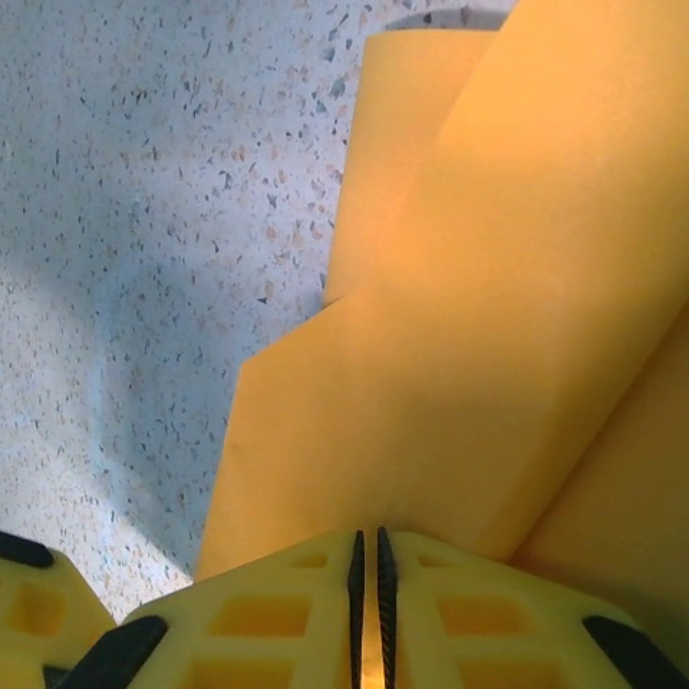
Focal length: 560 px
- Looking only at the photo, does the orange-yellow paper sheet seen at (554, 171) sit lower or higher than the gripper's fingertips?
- Higher.
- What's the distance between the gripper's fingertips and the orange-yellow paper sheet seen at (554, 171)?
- 6.5 centimetres.
